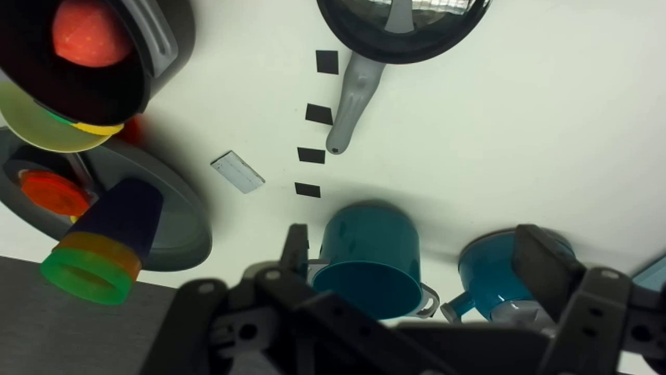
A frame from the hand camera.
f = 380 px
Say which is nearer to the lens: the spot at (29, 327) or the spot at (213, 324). The spot at (213, 324), it seems.
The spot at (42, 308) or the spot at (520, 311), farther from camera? The spot at (42, 308) sits farther back.
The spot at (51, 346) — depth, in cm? About 117.1cm from the camera.
